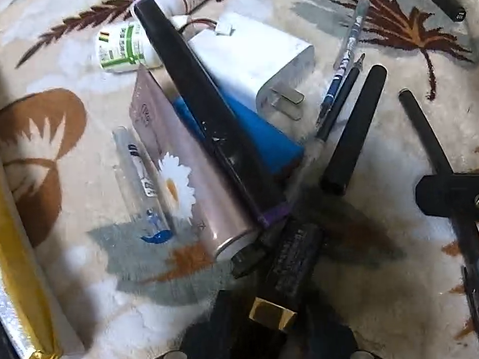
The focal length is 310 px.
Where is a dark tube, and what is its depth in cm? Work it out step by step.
Position in the image: (227, 140)
Edge pixels: (194, 118), (224, 99)
Span in the image = √((224 − 194)² + (118 − 99)²) = 36 px
Real span ≈ 1.5 cm
Depth = focal length × real span ÷ span in the image = 310 × 1.5 ÷ 36 = 12.9 cm
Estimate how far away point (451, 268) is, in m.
0.124
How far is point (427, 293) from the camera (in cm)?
12.1
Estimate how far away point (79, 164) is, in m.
0.147
